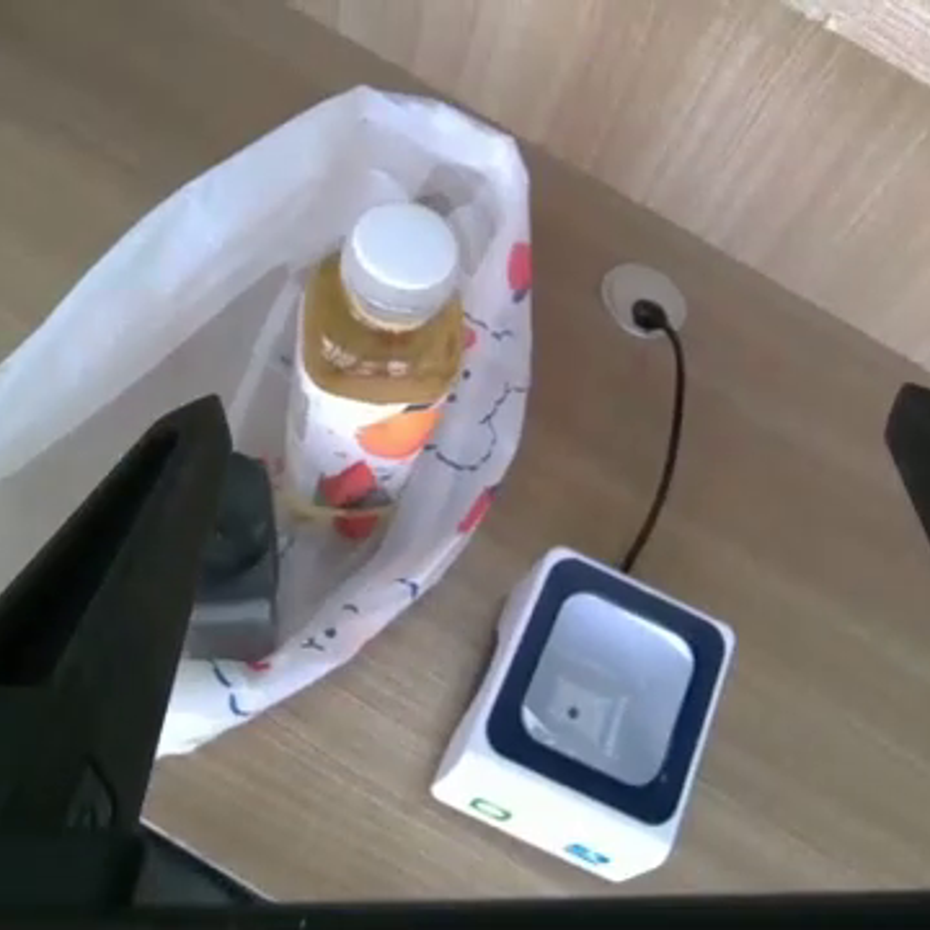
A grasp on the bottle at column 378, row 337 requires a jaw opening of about 6.1 cm.
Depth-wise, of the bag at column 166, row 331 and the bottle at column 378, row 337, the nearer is the bottle.
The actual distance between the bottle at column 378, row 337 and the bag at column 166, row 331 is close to 12.5 cm.
